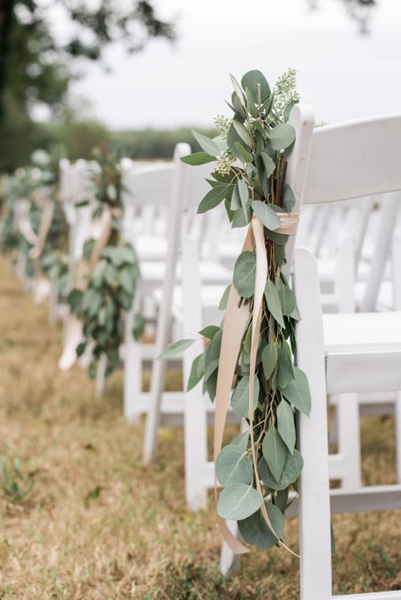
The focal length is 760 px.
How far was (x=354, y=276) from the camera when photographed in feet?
7.74

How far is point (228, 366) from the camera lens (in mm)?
1377

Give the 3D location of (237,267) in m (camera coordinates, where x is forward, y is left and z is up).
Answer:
(1.33, -0.06, 0.06)

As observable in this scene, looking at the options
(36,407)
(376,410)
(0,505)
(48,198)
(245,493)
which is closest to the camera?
(245,493)

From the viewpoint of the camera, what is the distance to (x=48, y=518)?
2.10 meters

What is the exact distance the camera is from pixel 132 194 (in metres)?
2.99

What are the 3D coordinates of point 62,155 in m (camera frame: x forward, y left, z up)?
(5.00, 0.90, 0.95)

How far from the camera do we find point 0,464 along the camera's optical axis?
2.41 m

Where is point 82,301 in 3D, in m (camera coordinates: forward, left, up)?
(3.19, 0.49, -0.01)

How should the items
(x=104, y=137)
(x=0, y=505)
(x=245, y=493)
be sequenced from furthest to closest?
(x=104, y=137) → (x=0, y=505) → (x=245, y=493)

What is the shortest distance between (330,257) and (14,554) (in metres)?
2.18

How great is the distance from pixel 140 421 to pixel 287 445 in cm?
188

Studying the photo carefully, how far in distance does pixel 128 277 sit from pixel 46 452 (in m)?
0.74

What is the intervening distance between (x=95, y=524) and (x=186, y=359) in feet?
1.76

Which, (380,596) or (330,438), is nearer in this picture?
(380,596)

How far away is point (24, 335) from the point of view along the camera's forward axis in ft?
16.5

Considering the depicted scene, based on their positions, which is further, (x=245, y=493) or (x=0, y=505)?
(x=0, y=505)

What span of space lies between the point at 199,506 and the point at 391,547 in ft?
1.79

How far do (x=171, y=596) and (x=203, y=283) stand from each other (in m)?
1.44

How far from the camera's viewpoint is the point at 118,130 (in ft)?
125

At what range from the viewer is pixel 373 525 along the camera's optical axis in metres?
2.15

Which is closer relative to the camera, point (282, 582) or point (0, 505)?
point (282, 582)

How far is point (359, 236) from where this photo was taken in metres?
2.60
